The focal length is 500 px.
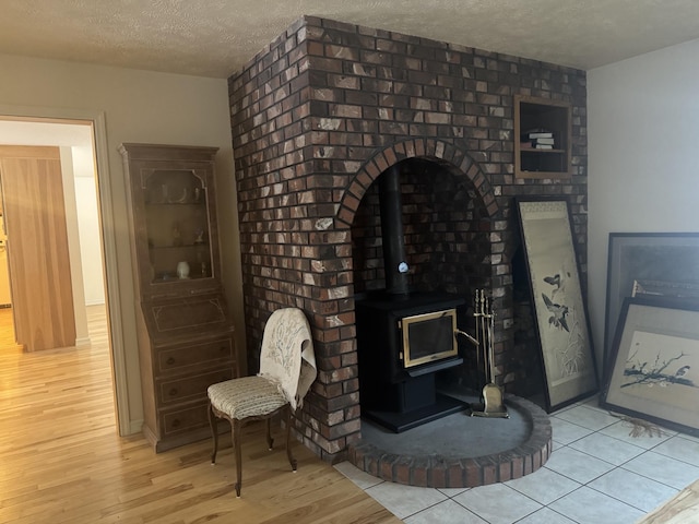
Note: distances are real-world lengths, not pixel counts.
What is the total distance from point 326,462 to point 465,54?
103 inches

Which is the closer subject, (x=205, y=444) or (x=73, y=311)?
(x=205, y=444)

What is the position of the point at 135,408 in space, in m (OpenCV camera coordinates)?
(-1.46, 1.01, 3.43)

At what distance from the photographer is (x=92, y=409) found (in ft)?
12.6

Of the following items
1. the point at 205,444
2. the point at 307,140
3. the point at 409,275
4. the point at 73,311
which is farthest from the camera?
the point at 73,311

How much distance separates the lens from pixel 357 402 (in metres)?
2.86

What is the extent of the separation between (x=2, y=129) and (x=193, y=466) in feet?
12.7

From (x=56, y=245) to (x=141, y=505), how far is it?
4.40m

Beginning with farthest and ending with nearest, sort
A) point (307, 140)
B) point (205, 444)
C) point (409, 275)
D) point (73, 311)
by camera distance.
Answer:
1. point (73, 311)
2. point (409, 275)
3. point (205, 444)
4. point (307, 140)

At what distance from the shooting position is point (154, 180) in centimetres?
329

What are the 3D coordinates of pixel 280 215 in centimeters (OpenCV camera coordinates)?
(-42, -28, 306)

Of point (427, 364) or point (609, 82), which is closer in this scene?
point (427, 364)

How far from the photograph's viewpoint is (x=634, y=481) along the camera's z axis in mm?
2512

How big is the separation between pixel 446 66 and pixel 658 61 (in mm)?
1530

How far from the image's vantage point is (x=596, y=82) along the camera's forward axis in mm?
3762

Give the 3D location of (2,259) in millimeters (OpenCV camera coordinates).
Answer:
(-5787, -46, 8352)

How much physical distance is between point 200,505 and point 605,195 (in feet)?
11.3

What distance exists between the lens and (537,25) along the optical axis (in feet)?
9.39

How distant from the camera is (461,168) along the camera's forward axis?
319cm

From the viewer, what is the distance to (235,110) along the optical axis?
3.56 metres

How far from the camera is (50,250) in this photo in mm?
5875

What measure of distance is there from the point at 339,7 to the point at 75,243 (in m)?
4.91
